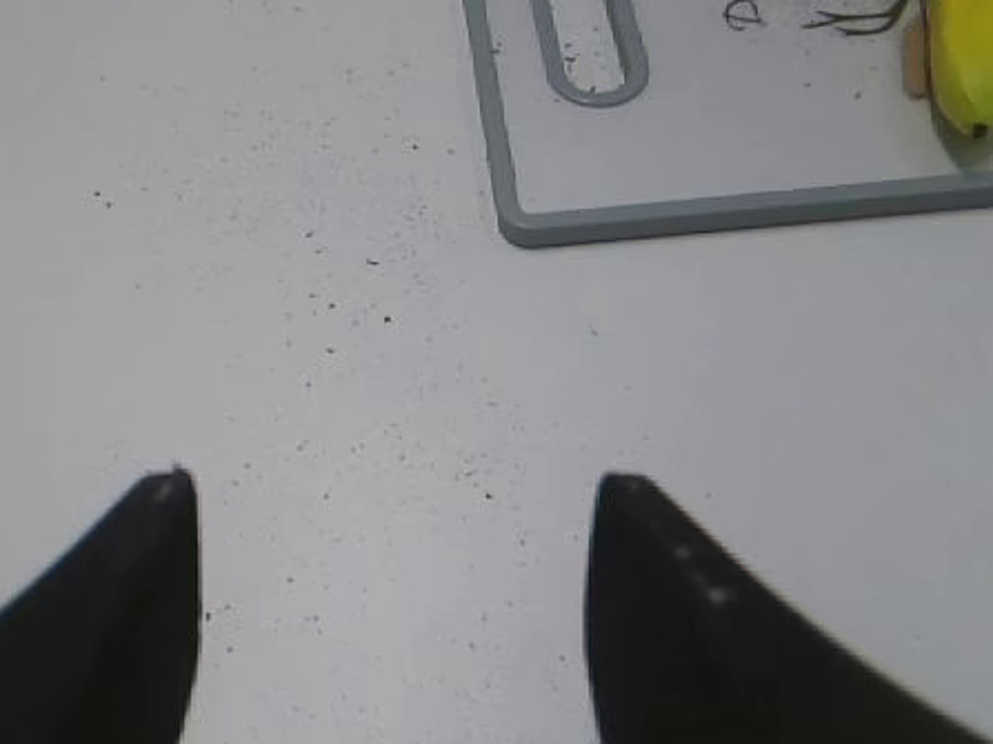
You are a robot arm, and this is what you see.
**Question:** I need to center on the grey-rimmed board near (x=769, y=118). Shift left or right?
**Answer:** Right.

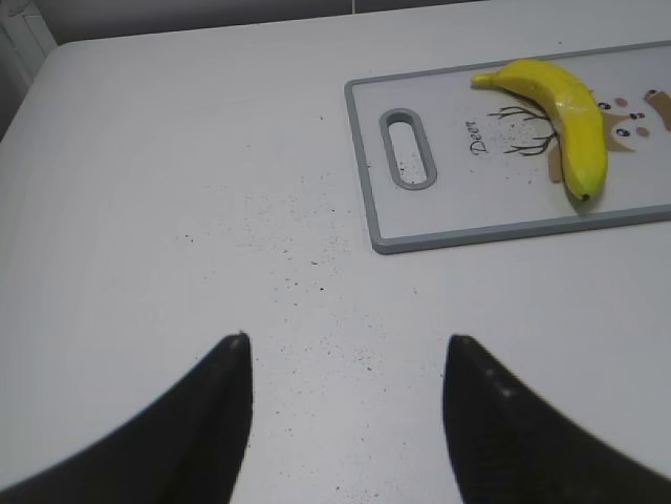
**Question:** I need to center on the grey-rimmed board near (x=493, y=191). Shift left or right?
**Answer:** Right.

